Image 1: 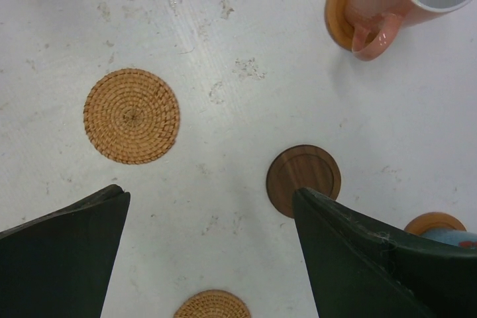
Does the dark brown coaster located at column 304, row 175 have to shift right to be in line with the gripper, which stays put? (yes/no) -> no
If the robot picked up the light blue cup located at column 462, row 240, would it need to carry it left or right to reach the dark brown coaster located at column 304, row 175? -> left
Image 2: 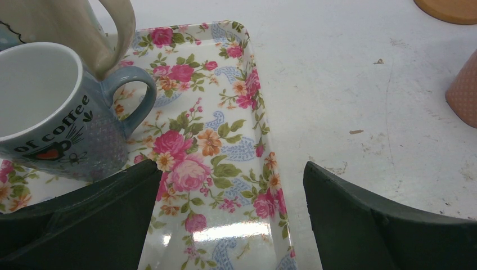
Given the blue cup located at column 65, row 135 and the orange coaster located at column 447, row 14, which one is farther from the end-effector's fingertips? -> the orange coaster
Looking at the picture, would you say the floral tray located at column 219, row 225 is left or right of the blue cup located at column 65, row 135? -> right
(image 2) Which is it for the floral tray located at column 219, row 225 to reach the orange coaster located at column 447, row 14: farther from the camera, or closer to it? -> farther
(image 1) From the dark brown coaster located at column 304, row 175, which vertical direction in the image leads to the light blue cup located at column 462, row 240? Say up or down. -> down
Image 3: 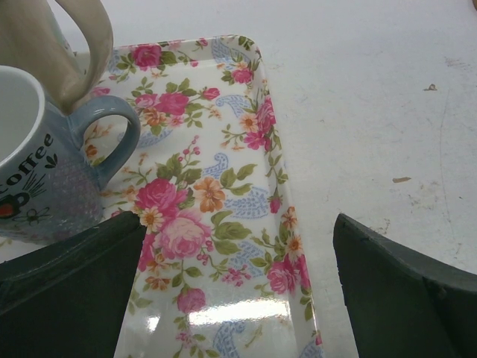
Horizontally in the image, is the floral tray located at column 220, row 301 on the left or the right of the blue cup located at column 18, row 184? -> right
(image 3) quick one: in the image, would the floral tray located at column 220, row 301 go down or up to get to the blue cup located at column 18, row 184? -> up
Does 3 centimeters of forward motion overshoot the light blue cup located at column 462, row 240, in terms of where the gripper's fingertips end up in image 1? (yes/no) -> no
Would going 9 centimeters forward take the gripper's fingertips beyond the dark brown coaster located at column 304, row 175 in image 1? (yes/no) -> no
